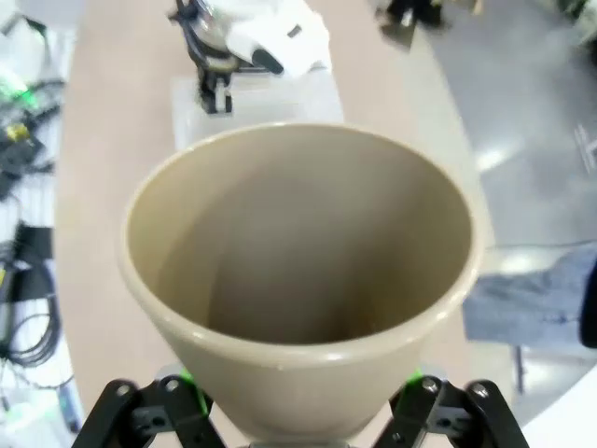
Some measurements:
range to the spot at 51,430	42.7 cm.
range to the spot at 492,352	139.6 cm.
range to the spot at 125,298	39.7 cm.
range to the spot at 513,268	161.1 cm.
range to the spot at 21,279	46.6 cm.
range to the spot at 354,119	52.5 cm.
